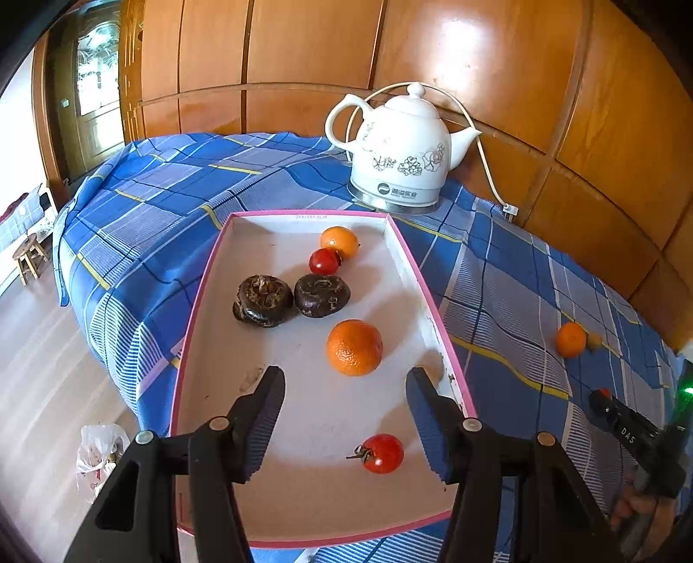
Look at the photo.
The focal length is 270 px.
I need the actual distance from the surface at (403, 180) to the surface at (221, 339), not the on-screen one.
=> Best guess: 300mm.
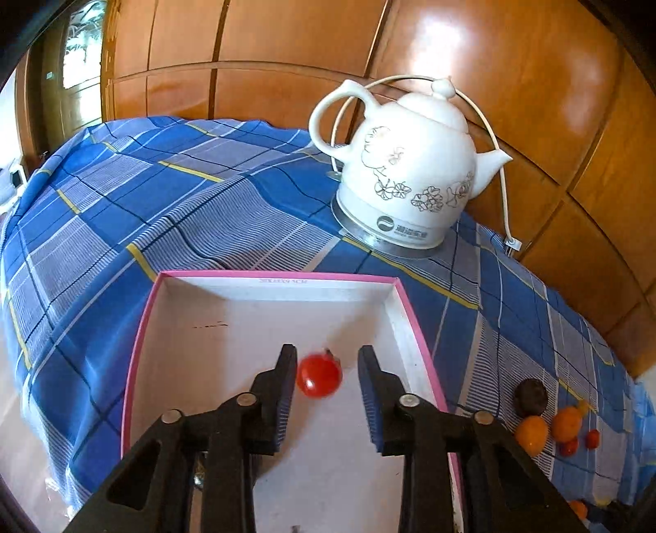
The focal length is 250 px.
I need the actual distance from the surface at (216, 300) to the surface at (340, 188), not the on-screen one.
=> Best guess: 188mm.
